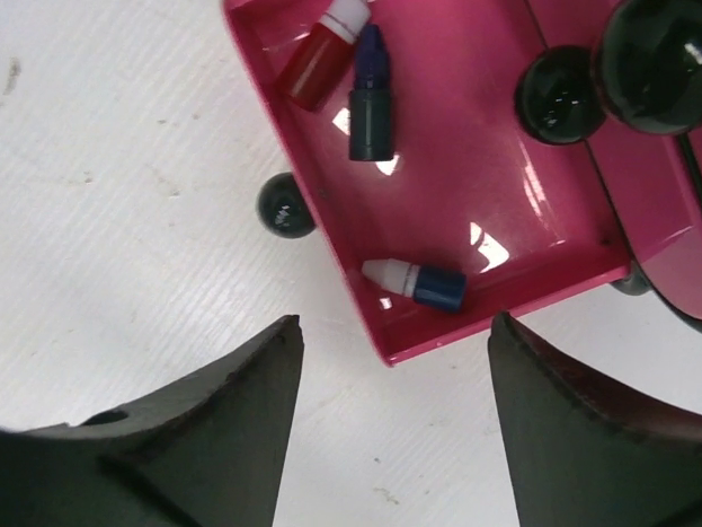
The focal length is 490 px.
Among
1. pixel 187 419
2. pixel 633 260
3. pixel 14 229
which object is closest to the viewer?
pixel 187 419

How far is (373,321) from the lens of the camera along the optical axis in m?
0.229

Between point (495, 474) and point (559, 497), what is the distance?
21.7 cm

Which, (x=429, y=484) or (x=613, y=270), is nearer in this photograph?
(x=613, y=270)

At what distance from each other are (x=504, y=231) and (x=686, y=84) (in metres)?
0.154

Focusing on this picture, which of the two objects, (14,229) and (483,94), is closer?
(483,94)

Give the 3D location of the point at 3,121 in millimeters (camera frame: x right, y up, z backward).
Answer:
(-167, 69, -253)

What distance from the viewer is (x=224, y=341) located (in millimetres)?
269

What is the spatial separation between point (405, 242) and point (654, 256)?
0.115 m

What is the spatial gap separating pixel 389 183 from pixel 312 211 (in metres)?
0.054

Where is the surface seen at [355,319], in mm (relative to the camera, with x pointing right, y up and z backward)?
(3, -30, -263)

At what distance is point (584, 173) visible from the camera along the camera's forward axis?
22.4 cm

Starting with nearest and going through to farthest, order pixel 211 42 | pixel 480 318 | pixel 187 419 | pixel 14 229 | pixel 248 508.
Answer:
pixel 187 419 < pixel 248 508 < pixel 480 318 < pixel 211 42 < pixel 14 229

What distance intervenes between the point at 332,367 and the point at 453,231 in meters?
0.099

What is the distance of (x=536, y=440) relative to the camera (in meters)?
0.096

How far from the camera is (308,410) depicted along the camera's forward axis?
274mm

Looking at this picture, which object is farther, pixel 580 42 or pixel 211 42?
pixel 211 42

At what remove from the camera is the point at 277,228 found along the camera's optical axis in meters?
0.226

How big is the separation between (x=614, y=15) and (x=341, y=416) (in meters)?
0.234

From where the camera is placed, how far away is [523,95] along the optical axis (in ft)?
0.487

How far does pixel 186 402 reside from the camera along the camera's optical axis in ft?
0.273

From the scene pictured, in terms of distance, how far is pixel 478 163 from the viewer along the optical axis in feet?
0.765

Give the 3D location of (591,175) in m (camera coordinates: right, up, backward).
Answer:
(0.115, 0.042, -0.223)
